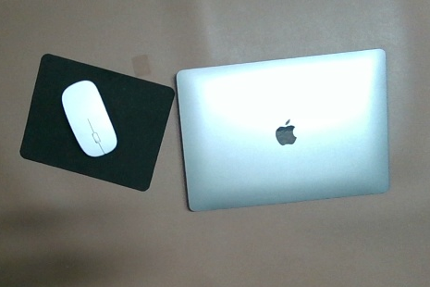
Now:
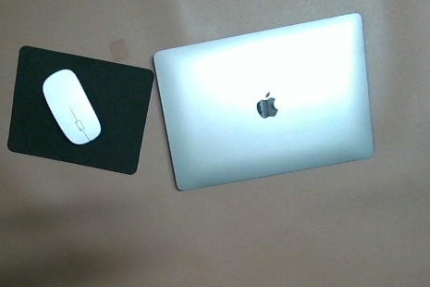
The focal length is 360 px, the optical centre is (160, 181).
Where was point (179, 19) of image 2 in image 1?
[205, 40]
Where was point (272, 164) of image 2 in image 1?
[286, 191]
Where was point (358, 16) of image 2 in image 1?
[382, 52]
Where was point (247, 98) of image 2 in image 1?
[267, 124]
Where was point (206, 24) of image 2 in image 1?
[231, 47]
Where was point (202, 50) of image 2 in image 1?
[226, 72]
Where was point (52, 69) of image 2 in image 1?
[73, 79]
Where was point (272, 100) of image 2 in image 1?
[291, 128]
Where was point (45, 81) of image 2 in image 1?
[65, 90]
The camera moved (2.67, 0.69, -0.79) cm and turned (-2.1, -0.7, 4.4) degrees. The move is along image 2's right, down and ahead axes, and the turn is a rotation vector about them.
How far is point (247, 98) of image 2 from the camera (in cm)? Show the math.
Match in image 1: (267, 124)
Lens distortion: small
With the camera's turn undone = (267, 124) rotated by (2.1, 0.7, -4.4) degrees = (267, 102)
Shift in x = 267 - 247 = 20 px
Pixels from centre = 267 - 160 = 107 px
Depth = (focal length * move right - pixels from centre * move ahead) / shift = (360 * 2.67 - 107 * (-0.79)) / 20 = (961.2 - (-84.53)) / 20 = 1045.73 / 20 = 52.3 cm
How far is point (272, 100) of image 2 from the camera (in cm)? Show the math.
Match in image 1: (291, 128)
Lens distortion: small
With the camera's turn undone = (291, 128) rotated by (2.1, 0.7, -4.4) degrees = (292, 104)
Shift in x = 292 - 272 = 20 px
Pixels from centre = 292 - 160 = 132 px
Depth = (focal length * move right - pixels from centre * move ahead) / shift = (360 * 2.67 - 132 * (-0.79)) / 20 = (961.2 - (-104.28)) / 20 = 1065.48 / 20 = 53.3 cm
